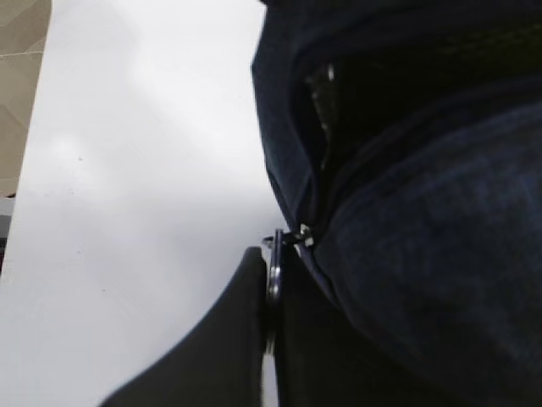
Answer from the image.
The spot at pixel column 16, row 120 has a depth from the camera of 134.8 cm.
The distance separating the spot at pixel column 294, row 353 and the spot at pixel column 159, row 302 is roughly 16.6 cm.
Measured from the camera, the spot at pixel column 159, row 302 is 22.0 cm away.
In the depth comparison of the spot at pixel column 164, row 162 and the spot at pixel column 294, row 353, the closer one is the spot at pixel column 294, row 353.
